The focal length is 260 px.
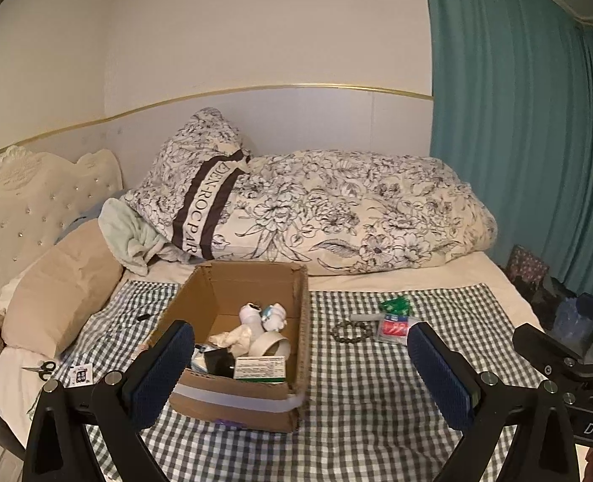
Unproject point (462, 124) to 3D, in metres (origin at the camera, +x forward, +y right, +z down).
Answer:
(1.146, 0.935, -0.672)

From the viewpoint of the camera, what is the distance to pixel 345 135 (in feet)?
4.117

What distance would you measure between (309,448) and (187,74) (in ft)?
5.506

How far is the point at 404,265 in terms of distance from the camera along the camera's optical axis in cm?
70.5

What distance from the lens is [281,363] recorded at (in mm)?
351

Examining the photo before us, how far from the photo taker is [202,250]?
681 millimetres

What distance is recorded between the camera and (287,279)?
0.517 meters

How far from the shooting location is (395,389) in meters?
0.385

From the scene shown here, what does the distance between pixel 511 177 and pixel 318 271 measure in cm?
152.5

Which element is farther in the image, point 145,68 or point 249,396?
point 145,68

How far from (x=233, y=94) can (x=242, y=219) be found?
92.7 centimetres

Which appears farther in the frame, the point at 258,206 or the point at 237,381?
the point at 258,206

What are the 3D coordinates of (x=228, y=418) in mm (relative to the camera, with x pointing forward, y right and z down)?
(303, -100, 256)

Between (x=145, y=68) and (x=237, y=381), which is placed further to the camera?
(x=145, y=68)

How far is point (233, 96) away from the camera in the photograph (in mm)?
1217

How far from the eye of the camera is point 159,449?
26.9 centimetres

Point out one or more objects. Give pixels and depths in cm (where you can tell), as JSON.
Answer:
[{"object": "cardboard box", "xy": [243, 340], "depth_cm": 46.0}, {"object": "bead bracelet", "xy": [351, 332]}, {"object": "checked cloth", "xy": [373, 403], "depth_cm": 36.3}, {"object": "red-and-white packet", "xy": [394, 326], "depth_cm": 46.9}]

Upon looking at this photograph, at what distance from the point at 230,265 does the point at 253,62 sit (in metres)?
1.175
